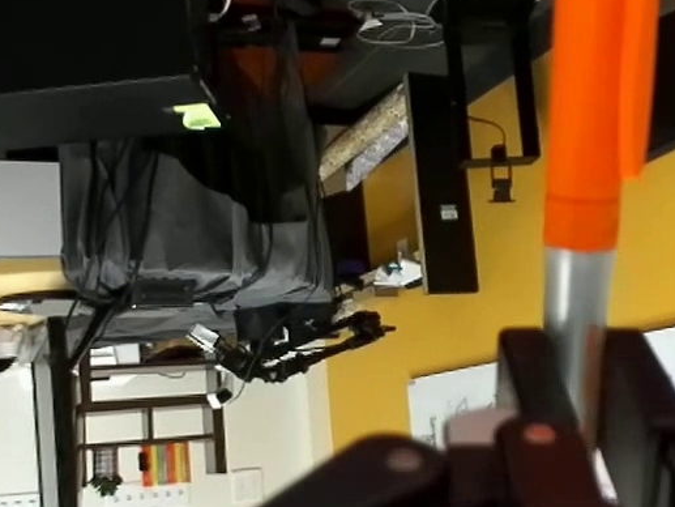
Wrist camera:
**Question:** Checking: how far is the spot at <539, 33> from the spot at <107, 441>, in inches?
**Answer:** approx 59.8 inches

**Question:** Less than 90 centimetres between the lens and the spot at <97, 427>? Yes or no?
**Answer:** No.

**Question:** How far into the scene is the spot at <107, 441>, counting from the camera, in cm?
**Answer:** About 229.3 centimetres from the camera.

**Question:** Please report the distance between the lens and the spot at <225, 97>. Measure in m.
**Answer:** 1.621 metres, roughly.

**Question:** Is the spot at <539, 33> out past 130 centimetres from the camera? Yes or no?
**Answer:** Yes.

